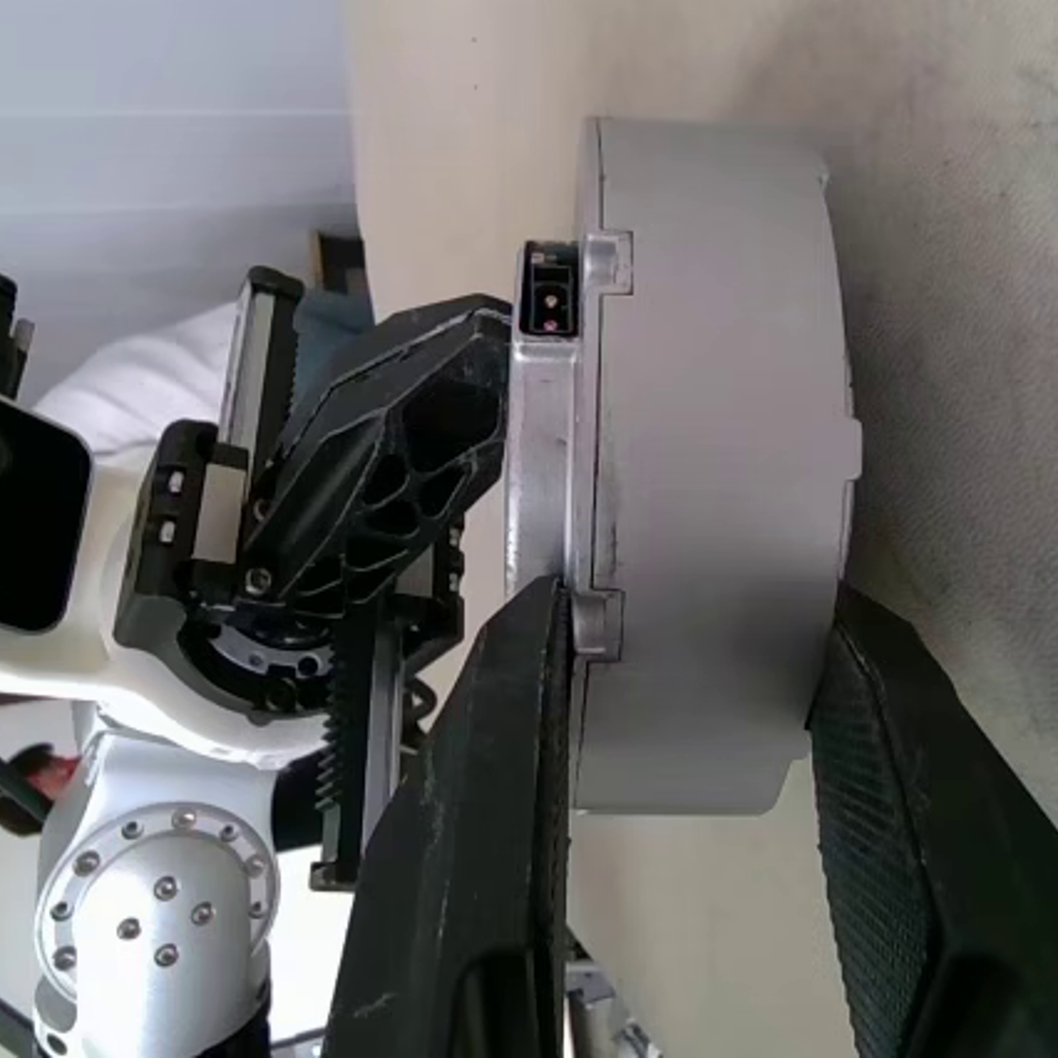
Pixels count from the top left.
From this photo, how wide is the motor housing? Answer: Best guess: 3.2 cm.
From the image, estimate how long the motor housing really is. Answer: It comes to about 7.3 cm.
